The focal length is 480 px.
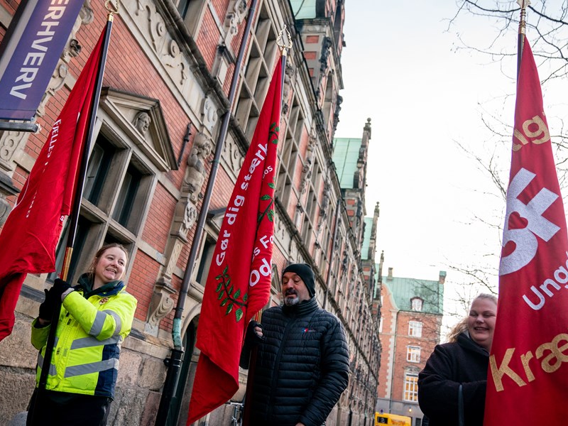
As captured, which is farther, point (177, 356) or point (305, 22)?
point (305, 22)

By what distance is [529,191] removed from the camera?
2.80 m

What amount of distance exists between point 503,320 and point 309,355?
1381 mm

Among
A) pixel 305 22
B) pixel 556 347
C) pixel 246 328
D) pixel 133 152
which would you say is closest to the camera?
pixel 556 347

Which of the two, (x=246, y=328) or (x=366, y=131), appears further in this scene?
(x=366, y=131)

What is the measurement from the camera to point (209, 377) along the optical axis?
380 centimetres

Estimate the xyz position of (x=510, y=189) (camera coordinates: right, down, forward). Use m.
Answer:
(1.34, -0.14, 2.87)

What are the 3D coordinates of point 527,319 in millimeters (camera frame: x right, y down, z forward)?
(1226, 536, 2443)

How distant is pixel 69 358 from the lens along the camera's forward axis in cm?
287

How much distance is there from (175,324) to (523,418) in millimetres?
6392

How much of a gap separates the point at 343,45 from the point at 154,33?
661 inches

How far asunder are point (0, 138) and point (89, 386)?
2664 mm

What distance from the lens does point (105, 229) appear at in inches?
242

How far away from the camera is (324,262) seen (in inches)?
867

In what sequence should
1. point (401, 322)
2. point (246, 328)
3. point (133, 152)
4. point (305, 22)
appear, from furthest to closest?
point (401, 322) → point (305, 22) → point (133, 152) → point (246, 328)

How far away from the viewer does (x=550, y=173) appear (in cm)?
278

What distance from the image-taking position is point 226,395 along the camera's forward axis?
372 centimetres

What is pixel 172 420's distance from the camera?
7.27 metres

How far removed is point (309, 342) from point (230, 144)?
23.1 ft

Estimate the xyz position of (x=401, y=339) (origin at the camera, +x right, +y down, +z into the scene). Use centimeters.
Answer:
(1519, 1630, 6262)

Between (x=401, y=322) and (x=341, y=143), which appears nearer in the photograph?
(x=341, y=143)

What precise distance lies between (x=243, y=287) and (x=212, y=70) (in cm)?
592

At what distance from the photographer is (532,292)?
2502 mm
